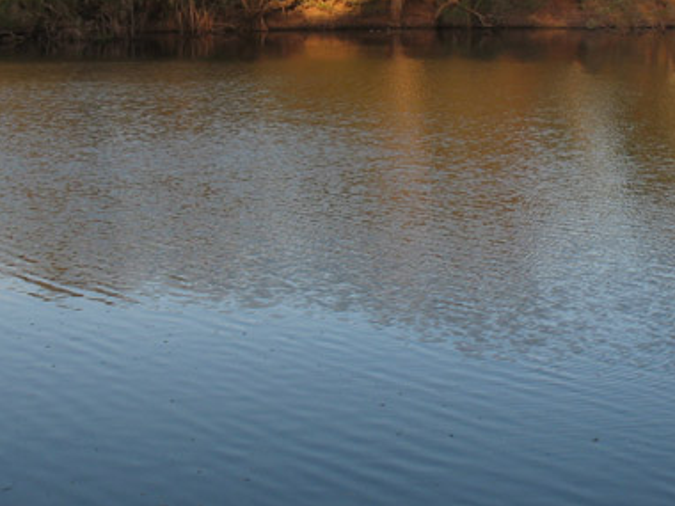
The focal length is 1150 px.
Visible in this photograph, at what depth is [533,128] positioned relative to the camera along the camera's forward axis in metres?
25.3

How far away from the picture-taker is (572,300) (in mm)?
12359

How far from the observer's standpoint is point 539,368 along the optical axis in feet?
33.9

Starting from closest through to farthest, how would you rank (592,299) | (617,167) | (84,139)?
(592,299)
(617,167)
(84,139)

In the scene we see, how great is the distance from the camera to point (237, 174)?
20.1 m

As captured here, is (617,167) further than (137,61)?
No

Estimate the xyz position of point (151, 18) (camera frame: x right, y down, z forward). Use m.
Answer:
(-10.00, -12.65, 61.78)

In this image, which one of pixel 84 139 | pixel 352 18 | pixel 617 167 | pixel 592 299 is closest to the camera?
pixel 592 299

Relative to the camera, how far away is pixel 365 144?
23316 mm

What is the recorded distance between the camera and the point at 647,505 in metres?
7.68

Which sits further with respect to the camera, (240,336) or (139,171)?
(139,171)

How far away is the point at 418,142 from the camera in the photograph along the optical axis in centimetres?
2352

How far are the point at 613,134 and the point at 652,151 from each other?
8.20 ft

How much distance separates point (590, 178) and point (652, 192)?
1489 mm

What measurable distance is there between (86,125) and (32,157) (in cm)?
453

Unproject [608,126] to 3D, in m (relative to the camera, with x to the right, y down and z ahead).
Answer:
(6.08, -2.83, 25.52)

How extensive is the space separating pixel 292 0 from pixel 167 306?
51.3 m

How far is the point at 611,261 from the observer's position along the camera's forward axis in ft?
45.7

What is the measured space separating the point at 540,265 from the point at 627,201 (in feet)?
13.9

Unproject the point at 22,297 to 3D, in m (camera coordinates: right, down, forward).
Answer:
(-3.47, 0.48, 12.93)

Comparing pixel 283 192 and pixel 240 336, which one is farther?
pixel 283 192

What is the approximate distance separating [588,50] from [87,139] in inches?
1167

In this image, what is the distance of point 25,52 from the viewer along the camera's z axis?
51.6 meters
